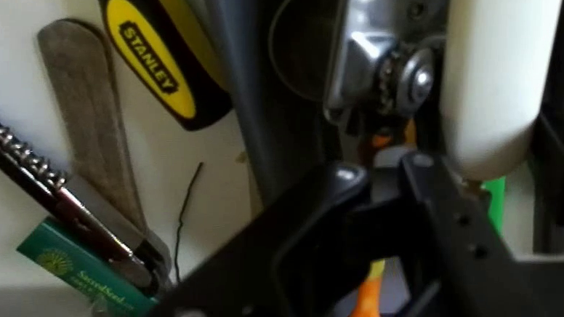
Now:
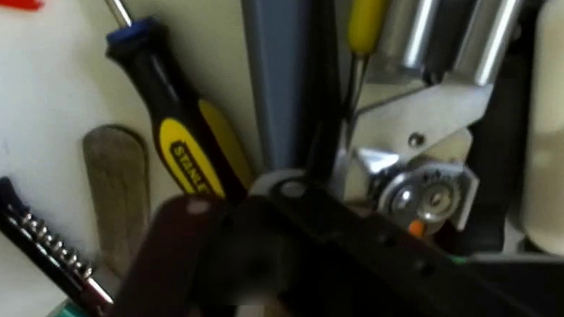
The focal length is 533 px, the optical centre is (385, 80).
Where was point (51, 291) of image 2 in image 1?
[33, 207]
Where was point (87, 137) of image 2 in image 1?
[42, 33]
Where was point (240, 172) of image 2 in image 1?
[204, 60]
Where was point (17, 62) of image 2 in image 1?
out of view
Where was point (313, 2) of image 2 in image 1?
out of view
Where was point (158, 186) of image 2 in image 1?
[125, 87]
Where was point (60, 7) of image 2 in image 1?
out of view
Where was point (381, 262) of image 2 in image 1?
on the gripper
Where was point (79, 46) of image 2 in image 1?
out of view
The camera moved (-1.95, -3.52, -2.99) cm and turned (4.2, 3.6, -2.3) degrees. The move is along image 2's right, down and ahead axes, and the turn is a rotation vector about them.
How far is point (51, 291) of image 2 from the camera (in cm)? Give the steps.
Match in image 1: (33, 207)
Lens distortion: small
Corrected for the turn = (33, 207) rotated by (-4.2, -3.6, 2.3) degrees = (-31, 240)
Disparity in x = -31 - 51 = -82 px
Pixels from centre = -31 - 385 = -416 px
Depth = (focal length * move right - pixels from centre * move ahead) / disparity = (533 * (-1.95) - (-416) * (-2.99)) / (-82) = (-1039.35 - 1243.84) / (-82) = -2283.19 / (-82) = 27.8 cm
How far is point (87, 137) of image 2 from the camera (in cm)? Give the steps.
Match in image 1: (42, 33)
Lens distortion: small
Corrected for the turn = (42, 33) rotated by (-4.2, -3.6, 2.3) degrees = (-4, 56)
Disparity in x = -4 - 87 = -91 px
Pixels from centre = -4 - 385 = -389 px
Depth = (focal length * move right - pixels from centre * move ahead) / disparity = (533 * (-1.95) - (-389) * (-2.99)) / (-91) = (-1039.35 - 1163.11) / (-91) = -2202.46 / (-91) = 24.2 cm
